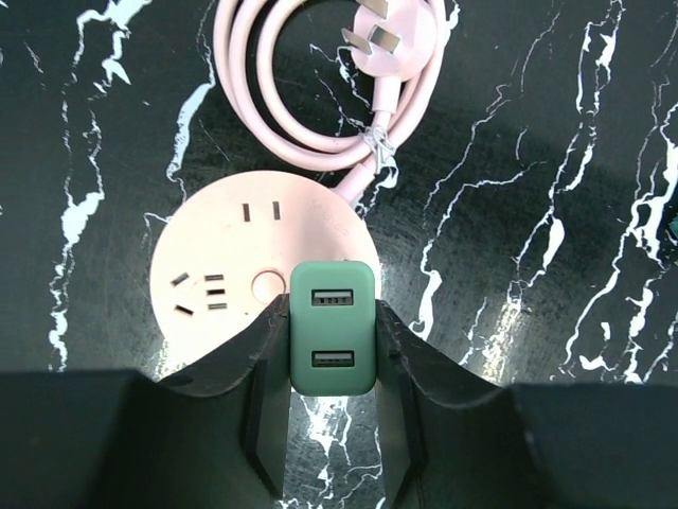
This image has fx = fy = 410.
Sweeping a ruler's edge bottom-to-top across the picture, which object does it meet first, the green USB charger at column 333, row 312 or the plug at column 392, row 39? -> the green USB charger
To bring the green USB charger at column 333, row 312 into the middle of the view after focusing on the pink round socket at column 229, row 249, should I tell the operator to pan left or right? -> right
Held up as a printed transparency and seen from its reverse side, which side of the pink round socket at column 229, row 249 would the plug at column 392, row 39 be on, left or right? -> left
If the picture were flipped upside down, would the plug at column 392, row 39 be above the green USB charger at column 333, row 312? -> no
